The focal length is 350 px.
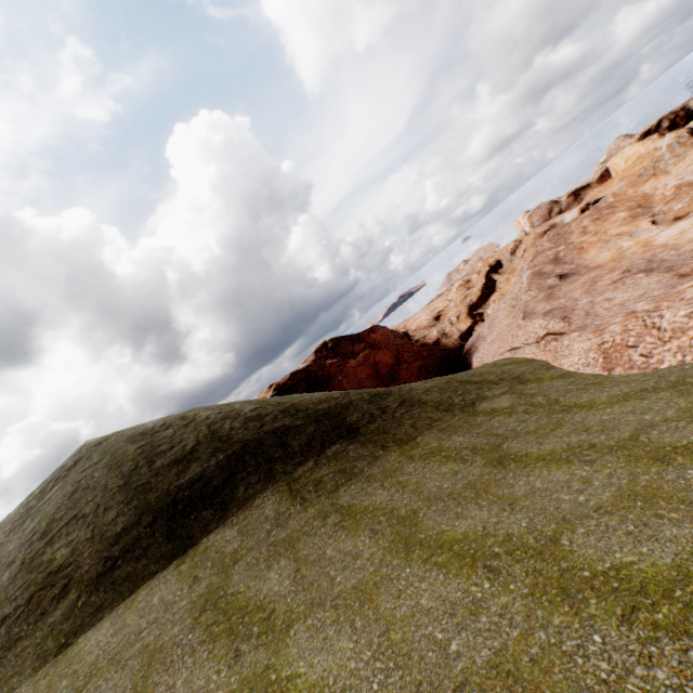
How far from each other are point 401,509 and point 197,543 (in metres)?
6.01

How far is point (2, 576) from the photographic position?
10539 mm

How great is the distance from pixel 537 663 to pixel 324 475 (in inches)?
309

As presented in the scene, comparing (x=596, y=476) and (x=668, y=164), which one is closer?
(x=596, y=476)

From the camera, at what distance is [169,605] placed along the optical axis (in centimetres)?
761

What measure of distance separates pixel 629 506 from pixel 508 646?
263 centimetres

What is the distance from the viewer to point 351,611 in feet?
17.7

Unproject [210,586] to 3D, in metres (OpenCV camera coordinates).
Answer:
(-3.01, 5.32, 7.69)

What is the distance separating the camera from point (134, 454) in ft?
44.9

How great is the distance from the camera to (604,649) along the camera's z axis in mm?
3016

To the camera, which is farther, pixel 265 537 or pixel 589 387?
pixel 589 387

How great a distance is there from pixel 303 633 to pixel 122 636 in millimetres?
4838

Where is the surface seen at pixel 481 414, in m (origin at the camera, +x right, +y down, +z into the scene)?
(4.65, 2.33, 11.95)

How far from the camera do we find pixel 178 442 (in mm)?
14039

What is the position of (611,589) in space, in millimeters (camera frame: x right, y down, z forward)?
(2734, 2510, 3578)

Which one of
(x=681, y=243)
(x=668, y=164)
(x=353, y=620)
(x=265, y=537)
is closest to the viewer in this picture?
(x=353, y=620)

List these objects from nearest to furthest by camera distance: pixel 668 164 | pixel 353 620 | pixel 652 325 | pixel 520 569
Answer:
pixel 520 569 < pixel 353 620 < pixel 652 325 < pixel 668 164

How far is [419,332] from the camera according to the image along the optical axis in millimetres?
44562

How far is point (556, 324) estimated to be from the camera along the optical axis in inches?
642

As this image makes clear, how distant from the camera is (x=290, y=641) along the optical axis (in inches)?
210

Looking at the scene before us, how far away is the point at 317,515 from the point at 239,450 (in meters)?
4.94

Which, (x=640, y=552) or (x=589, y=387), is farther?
(x=589, y=387)

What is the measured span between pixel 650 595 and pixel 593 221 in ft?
112
